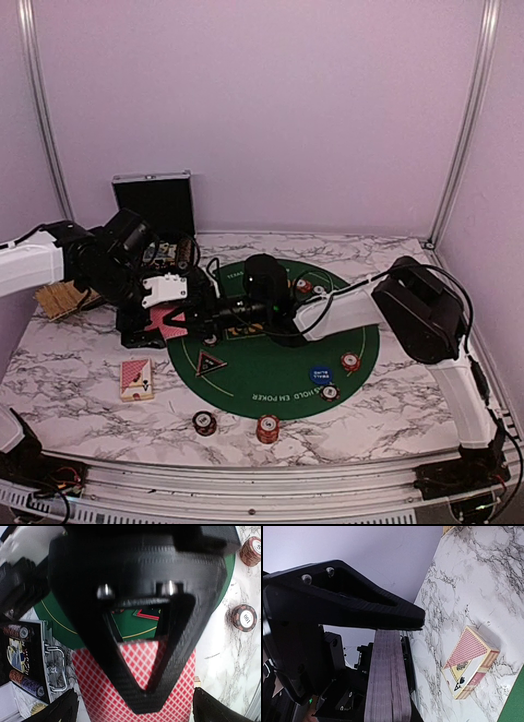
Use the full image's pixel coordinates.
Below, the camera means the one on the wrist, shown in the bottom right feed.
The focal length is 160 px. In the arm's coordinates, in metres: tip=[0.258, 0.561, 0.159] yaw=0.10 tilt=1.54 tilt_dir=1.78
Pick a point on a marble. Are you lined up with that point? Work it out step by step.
Marble: at (483, 580)
Where the gripper would land, going straight down: (386, 698)
Offset right in the image ≈ 0.081 m
Offset up in the image ≈ 0.156 m
Image right, in the arm's axes = (cos(yaw), sin(yaw)) = (cos(0.10), sin(0.10)) = (0.995, 0.100)
Image up, in the arm's axes = (-sin(yaw), cos(yaw)) = (-0.100, 0.995)
Move = offset right · image right + offset up · image up = 0.081 · (0.995, 0.100) + 0.156 · (-0.100, 0.995) = (0.065, 0.163) m
New position = tip + move = (0.258, 0.561) + (0.065, 0.163) = (0.323, 0.724) m
Length of the move = √(0.065² + 0.163²) = 0.175 m
Lined up (within 0.02 m)? 0.175 ≥ 0.02, so no
